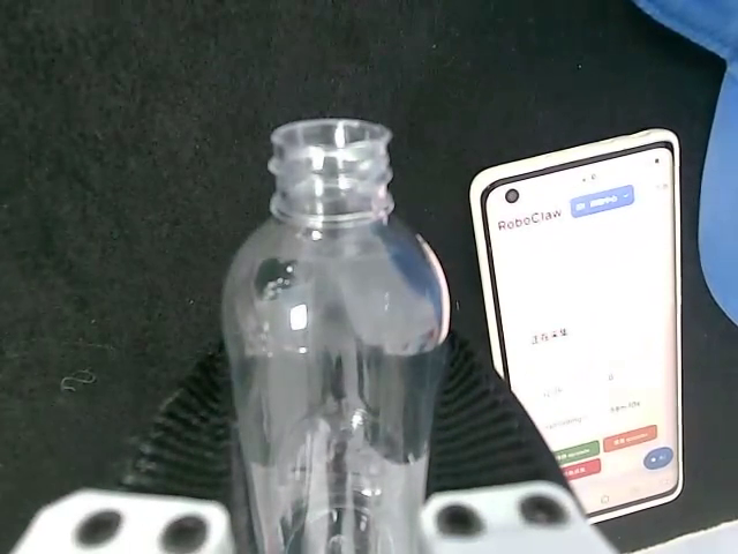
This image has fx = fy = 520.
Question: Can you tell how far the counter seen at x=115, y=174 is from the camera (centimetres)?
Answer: Around 17.4 cm

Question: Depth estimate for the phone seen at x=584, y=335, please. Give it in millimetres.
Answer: Around 206 mm

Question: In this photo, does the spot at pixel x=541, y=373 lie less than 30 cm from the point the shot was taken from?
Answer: Yes

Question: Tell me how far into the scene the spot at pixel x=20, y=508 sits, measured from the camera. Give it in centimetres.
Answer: Around 20.4 cm

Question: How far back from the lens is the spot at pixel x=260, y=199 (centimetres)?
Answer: Around 18.4 cm

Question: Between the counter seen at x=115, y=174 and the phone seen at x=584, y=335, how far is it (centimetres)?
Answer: Around 18.1 cm

